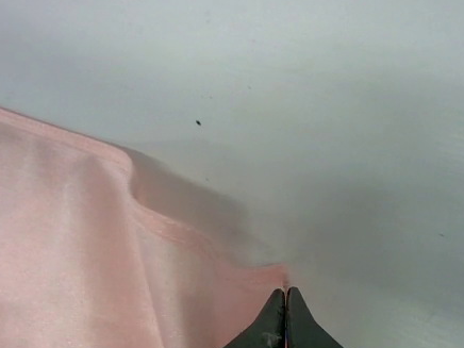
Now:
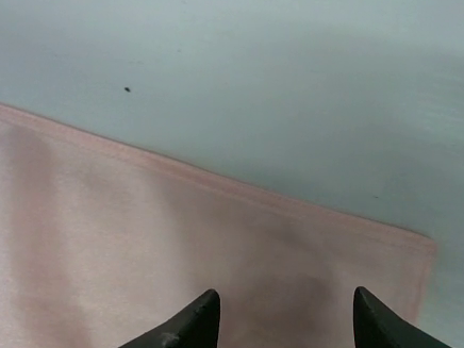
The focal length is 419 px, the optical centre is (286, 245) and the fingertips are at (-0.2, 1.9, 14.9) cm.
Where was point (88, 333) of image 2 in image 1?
out of view
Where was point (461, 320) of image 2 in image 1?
out of view
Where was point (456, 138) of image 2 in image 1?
out of view
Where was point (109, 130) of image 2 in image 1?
[179, 161]
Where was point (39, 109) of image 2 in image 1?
[115, 139]
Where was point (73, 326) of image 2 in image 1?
out of view
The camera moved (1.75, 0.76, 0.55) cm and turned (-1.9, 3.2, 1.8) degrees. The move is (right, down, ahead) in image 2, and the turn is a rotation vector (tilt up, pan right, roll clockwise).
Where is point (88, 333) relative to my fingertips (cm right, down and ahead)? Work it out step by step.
Same point in image 1: out of view, so can't triangulate
Depth by eye ≈ 17.6 cm
Right of the camera = (x - centre x) · depth / focal length = (88 - 286) · 17.6 / 419 = -8.3 cm
Down from the camera = (y - centre y) · depth / focal length = (333 - 245) · 17.6 / 419 = 3.7 cm
From the fingertips = (right, down, depth) - fingertips = (-8.3, 3.7, 17.6) - (-0.2, 1.9, 14.9) = (-8.1, 1.8, 2.7) cm
Between the fingers? no
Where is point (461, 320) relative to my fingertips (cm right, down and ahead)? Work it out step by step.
Same point in image 1: out of view, so can't triangulate
Depth by eye ≈ 15.8 cm
Right of the camera = (x - centre x) · depth / focal length = (461 - 286) · 15.8 / 419 = 6.6 cm
Down from the camera = (y - centre y) · depth / focal length = (320 - 245) · 15.8 / 419 = 2.8 cm
From the fingertips = (right, down, depth) - fingertips = (6.6, 2.8, 15.8) - (-0.2, 1.9, 14.9) = (6.8, 0.9, 0.9) cm
Between the fingers? no
